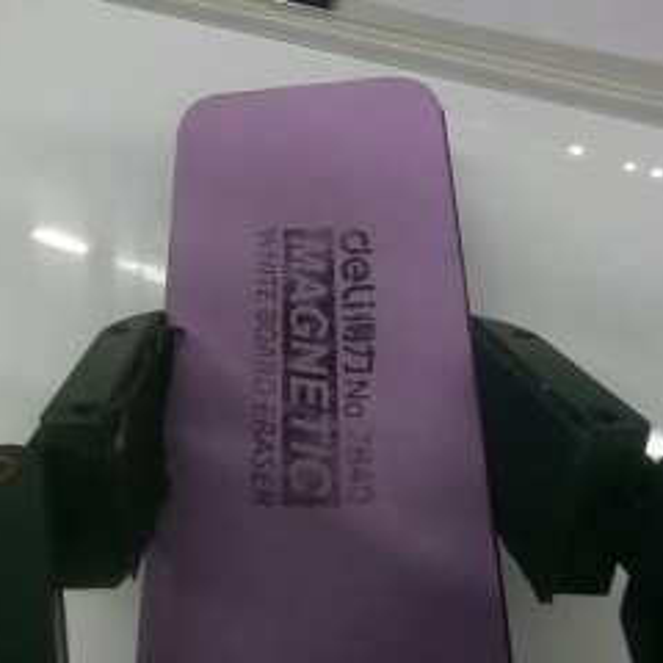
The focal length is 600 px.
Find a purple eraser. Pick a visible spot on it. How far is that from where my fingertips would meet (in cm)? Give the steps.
Where the fingertips would meet: at (300, 366), depth ~ 11.2 cm
Purple eraser: at (321, 562), depth ~ 7.6 cm
Forward = object depth - fingertip depth = 7.6 - 11.2 = -3.6 cm
Right of the fingertips ~ 0.0 cm
Down from the fingertips ~ 2.3 cm
Distance = sqrt(forward**2 + right**2 + down**2) = sqrt((-3.6)**2 + 0.0**2 + 2.3**2) = 4.3 cm
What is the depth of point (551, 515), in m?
0.069
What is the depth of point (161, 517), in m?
0.081
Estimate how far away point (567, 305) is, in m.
0.128
